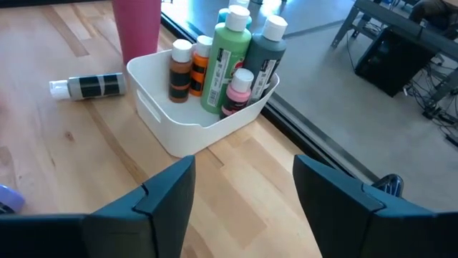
If the arm must stay on the far side of the green bottle @ x=232, y=36 from the pink bottle @ x=137, y=13, which side of the green bottle @ x=232, y=36 should it be on, right or left?
right
Picture a shutter sliding up over the image from the bottom. Which gets covered first: the pink bottle @ x=137, y=13 or the brown bottle @ x=180, y=61?
the brown bottle
If the camera image were flipped horizontally, on which side of the green bottle @ x=232, y=36 would the pink bottle @ x=137, y=13 appear, left or right?
right
